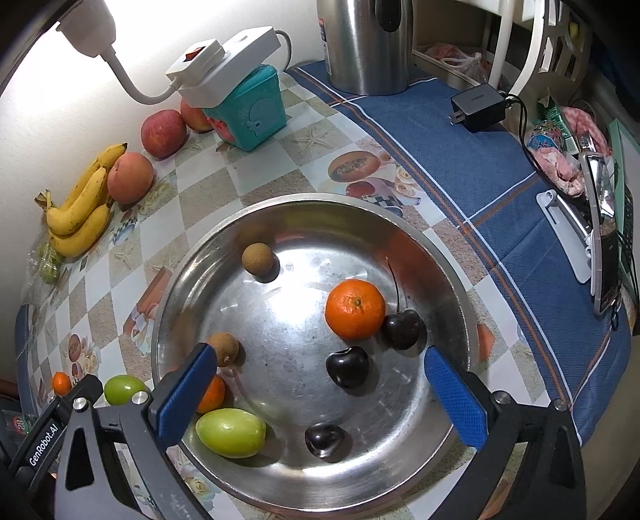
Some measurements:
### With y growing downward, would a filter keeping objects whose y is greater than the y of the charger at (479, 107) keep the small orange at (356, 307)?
yes

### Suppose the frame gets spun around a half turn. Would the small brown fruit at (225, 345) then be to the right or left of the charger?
right

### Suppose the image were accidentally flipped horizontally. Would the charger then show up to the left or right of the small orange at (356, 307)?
left

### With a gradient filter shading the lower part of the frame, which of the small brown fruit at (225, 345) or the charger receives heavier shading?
the small brown fruit

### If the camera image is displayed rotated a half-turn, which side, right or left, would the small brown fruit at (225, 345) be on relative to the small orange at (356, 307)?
right

